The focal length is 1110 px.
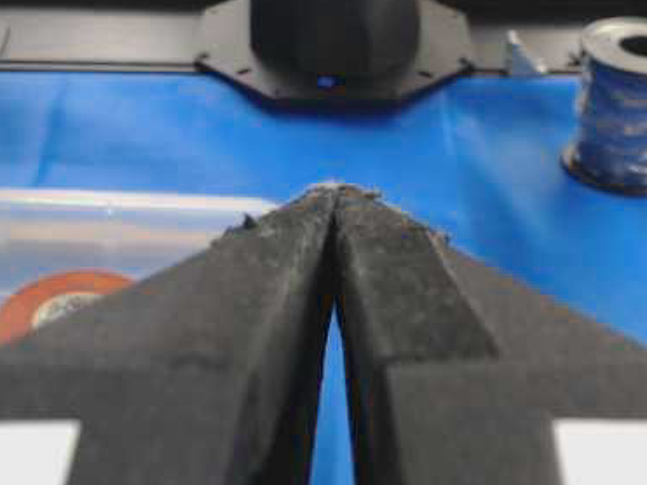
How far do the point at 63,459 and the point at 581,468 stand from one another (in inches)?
1.49

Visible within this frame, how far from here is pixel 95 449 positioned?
0.287 ft

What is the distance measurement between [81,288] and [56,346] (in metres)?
0.403

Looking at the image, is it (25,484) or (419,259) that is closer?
(25,484)

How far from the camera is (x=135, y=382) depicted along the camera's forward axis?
9.2 centimetres

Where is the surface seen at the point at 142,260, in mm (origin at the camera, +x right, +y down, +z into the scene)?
(-83, 8, 513)

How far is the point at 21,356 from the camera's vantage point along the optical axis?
3.77 inches

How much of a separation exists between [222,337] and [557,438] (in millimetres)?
31

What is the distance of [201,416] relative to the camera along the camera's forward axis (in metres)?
0.090

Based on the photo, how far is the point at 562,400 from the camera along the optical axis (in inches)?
3.51

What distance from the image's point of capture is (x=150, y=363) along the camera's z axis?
3.72 inches

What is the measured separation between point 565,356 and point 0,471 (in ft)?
0.151

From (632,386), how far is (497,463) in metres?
0.013

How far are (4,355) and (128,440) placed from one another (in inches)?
0.60

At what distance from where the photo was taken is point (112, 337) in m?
0.100

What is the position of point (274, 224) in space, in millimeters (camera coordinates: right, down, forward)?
(-6, -2, 143)

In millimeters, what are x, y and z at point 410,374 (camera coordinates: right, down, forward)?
(7, 11, 92)

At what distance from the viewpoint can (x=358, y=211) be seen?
5.79 inches

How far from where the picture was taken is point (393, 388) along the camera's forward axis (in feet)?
0.307
